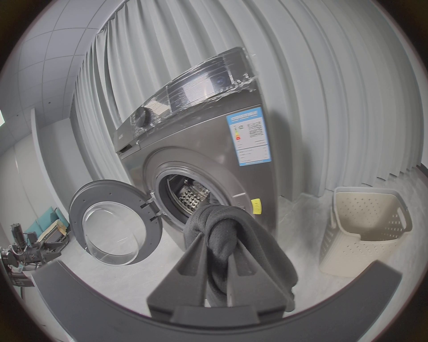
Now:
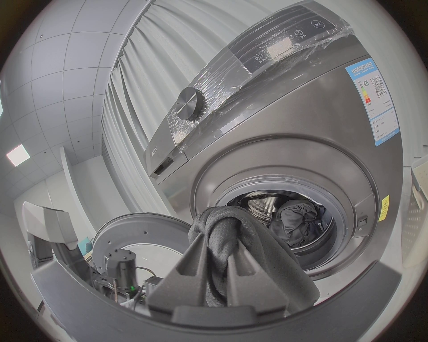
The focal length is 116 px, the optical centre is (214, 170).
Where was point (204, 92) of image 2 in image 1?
[151, 111]
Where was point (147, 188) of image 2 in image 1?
[112, 158]
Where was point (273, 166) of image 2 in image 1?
[184, 162]
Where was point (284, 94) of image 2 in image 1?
[187, 127]
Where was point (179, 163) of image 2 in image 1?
[135, 149]
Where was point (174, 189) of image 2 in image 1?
[132, 165]
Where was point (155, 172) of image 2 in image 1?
[120, 151]
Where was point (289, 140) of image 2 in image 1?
[189, 151]
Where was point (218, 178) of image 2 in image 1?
[157, 163]
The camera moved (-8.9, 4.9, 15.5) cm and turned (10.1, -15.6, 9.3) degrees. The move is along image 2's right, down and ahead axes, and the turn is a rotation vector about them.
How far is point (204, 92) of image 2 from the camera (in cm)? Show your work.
Match in image 1: (151, 111)
Lens distortion: too large to triangulate
Estimated depth ≈ 16.9 cm
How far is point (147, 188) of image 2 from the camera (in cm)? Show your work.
Match in image 1: (112, 158)
Lens distortion: too large to triangulate
Estimated depth ≈ 126.1 cm
